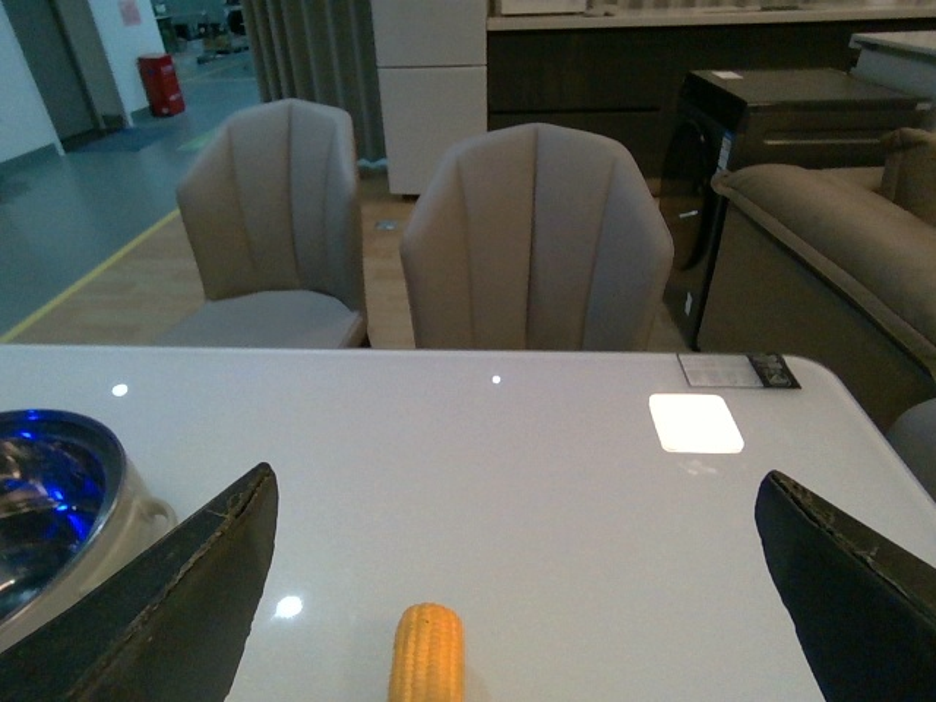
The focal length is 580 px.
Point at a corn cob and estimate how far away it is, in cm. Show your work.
Pixel: (427, 654)
Endpoints: (394, 652), (464, 652)
Span in the image = 464 − 394 = 70 px
Physical span ≈ 4.6 cm
Distance from the camera = focal length × physical span ÷ span in the image = 580 × 4.6 ÷ 70 = 38.1 cm
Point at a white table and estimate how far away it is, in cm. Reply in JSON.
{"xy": [585, 555], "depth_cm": 51.1}
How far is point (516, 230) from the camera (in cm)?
101.5
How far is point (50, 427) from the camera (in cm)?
45.0
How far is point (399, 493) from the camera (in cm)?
57.9
